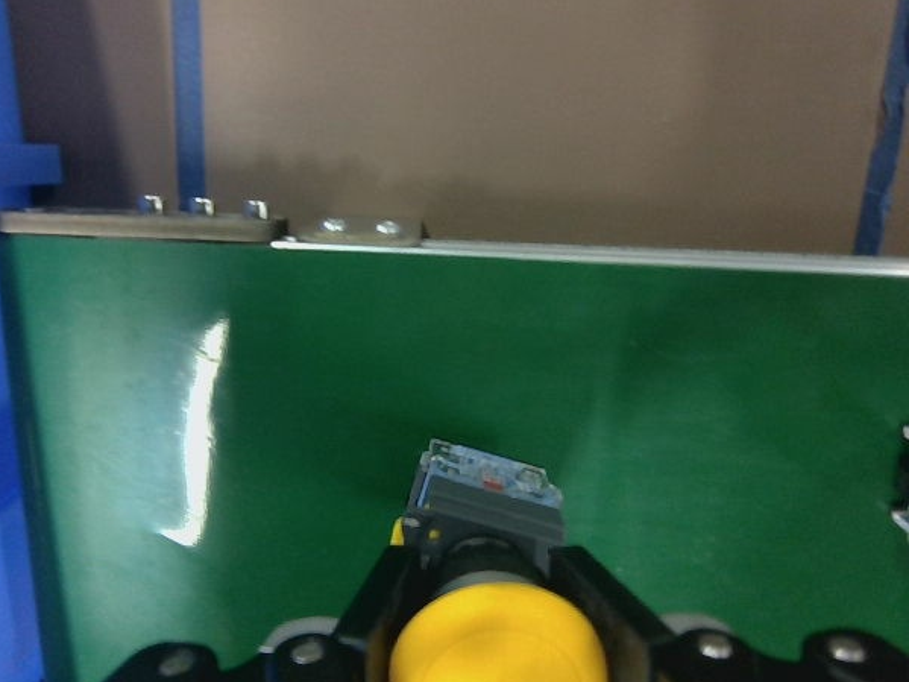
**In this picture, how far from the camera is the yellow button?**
By my estimate, the yellow button is 11.3 cm from the camera.

